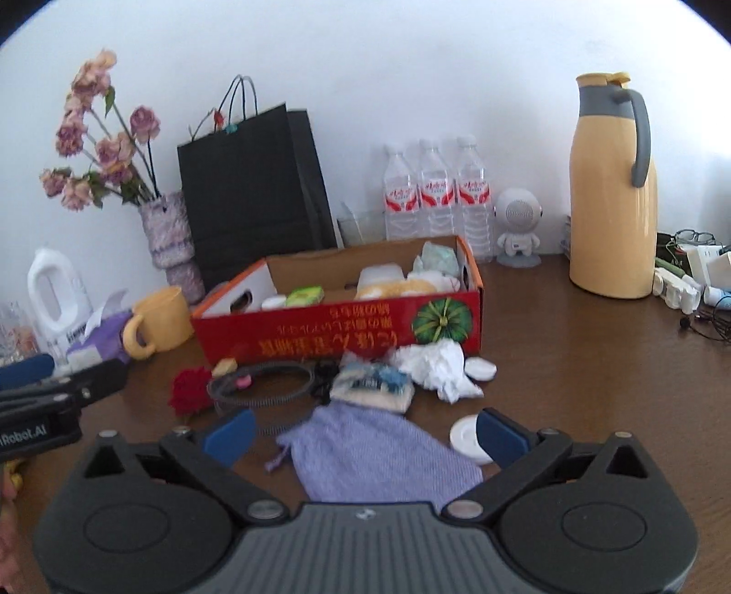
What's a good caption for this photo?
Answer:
Robot gripper facing a cluttered table
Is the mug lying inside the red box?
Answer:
No, the mug is on the table to the left of the box.
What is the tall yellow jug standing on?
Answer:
The brown table
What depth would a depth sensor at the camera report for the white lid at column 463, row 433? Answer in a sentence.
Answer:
It's 23.5 cm away.
